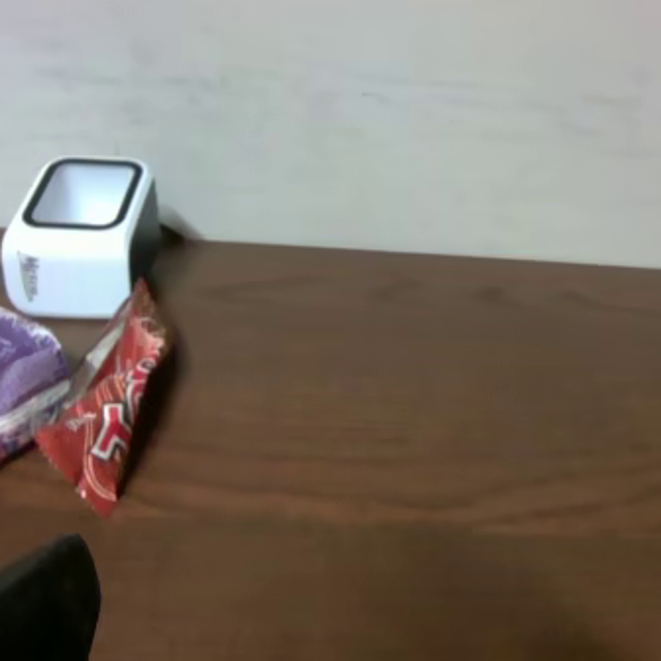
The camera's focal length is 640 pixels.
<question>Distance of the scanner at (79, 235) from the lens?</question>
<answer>Measured from the camera, the scanner at (79, 235) is 44.7 cm away.</answer>
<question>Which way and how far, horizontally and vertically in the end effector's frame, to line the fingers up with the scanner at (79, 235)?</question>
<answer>Aligning the claw with the scanner at (79, 235) in gripper coordinates takes 23.0 cm left and 4.1 cm down.</answer>
